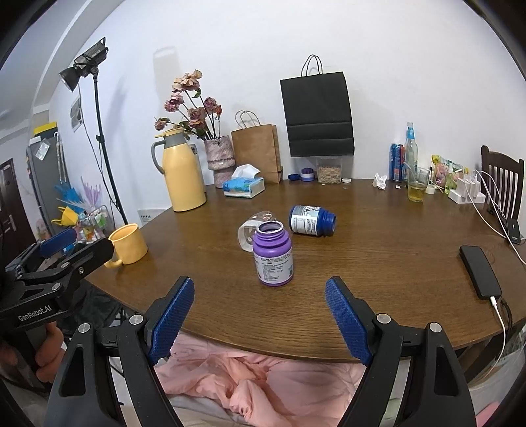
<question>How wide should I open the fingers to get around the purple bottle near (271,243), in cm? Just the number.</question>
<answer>5.9</answer>
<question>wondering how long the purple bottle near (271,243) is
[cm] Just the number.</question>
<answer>10.8</answer>
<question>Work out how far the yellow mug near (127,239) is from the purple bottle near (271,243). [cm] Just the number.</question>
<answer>37.0</answer>
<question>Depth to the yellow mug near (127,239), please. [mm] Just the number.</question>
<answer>425</answer>
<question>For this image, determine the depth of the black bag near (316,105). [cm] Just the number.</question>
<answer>63.2</answer>
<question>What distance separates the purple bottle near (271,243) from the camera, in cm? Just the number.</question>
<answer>29.8</answer>
